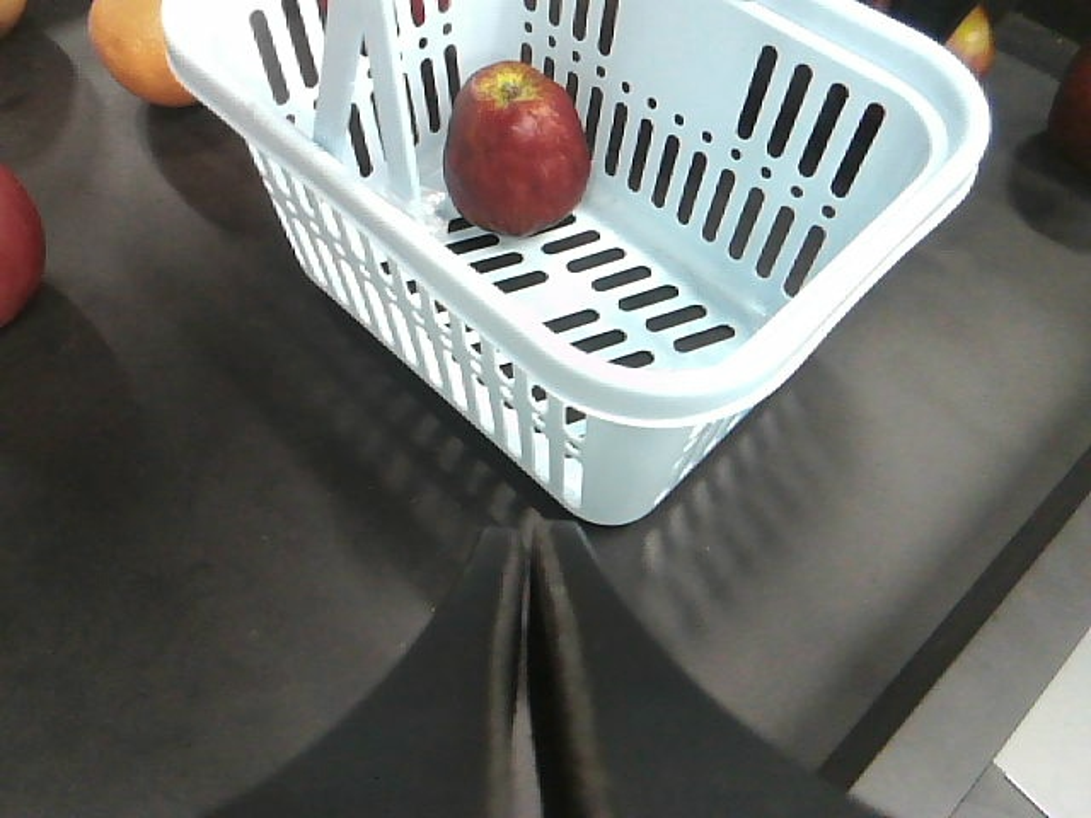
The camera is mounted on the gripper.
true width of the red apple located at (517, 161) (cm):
6.9
